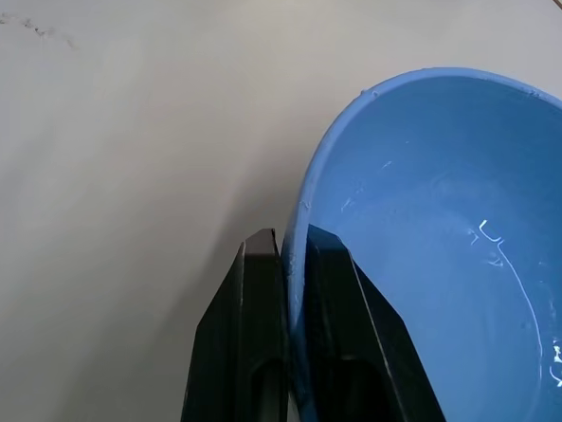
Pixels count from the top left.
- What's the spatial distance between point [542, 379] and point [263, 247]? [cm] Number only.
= 13.1
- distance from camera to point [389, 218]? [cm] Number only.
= 13.6
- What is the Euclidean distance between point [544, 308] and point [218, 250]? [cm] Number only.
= 12.7
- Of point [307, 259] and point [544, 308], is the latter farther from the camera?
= Yes.
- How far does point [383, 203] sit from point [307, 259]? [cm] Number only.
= 6.9
